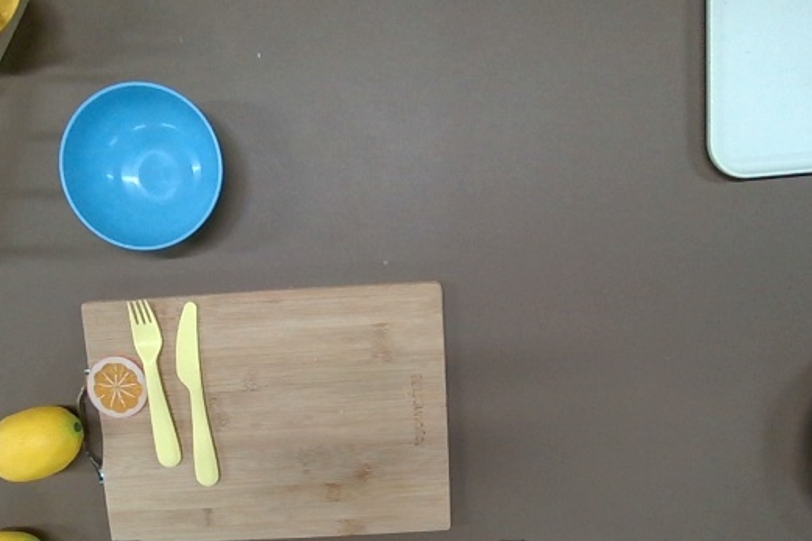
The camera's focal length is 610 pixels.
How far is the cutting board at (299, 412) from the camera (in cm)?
57.3
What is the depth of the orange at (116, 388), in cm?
56.9
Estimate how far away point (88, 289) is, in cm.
56.3
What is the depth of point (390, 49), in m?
0.532
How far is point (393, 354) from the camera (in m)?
0.555
